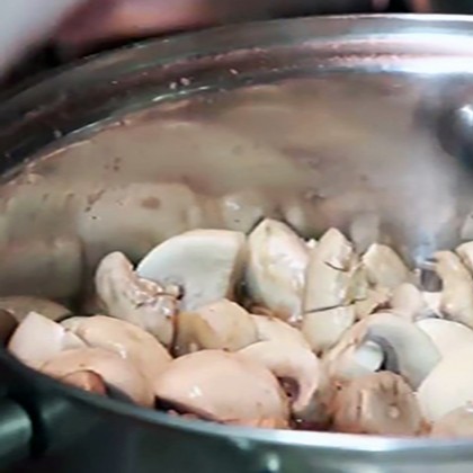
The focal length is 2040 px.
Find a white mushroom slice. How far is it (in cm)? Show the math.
Position in the image: (222, 387)
Opposite edges: (159, 377), (285, 398)
Apparent size = sqrt((285 - 159)**2 + (398 - 377)**2) = 128 px
Physical size ~ 3.5 cm
Distance from the camera = focal length * physical size / apparent size = 2040 * 3.5 / 128 = 55.8 cm
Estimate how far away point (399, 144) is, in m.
0.678
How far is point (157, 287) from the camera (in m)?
0.648
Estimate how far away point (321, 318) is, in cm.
65.2
